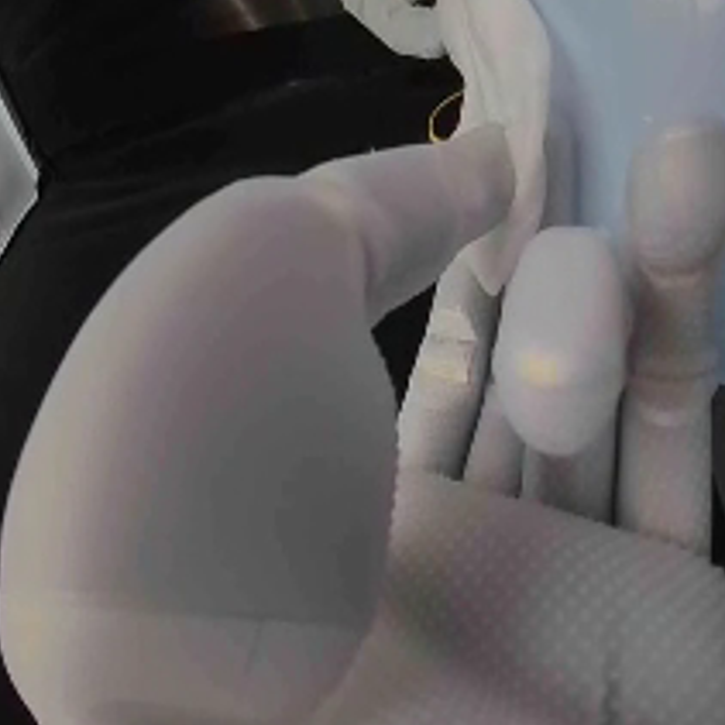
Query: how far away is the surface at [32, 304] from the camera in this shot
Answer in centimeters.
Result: ~110.5 cm.
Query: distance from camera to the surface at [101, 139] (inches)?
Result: ~51.0 in.
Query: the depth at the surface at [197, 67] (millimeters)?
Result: ~1119 mm.
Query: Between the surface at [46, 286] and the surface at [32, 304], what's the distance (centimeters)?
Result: ~5.5 cm.
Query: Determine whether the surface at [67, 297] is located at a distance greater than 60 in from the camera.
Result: No.
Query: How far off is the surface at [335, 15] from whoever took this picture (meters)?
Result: ~1.010 m.
